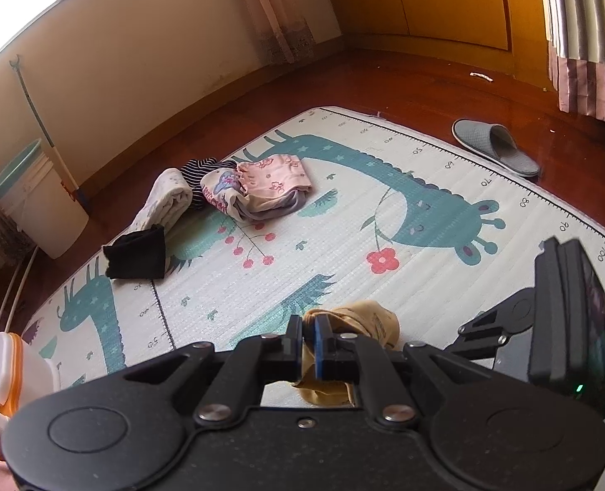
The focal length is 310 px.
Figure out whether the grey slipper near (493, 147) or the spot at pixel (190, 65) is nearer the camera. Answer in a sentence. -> The grey slipper near (493, 147) is nearer.
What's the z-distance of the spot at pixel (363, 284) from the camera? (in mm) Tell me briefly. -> Somewhere near 519 mm.
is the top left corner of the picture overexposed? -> yes, the top left corner is blown out to bright white.
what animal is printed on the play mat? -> teal giraffes
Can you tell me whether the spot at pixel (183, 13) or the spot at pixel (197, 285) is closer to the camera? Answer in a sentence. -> The spot at pixel (197, 285) sits closer.
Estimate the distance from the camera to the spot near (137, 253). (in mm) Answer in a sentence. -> The depth is 717 mm.
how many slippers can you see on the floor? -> there's just one slipper in view.
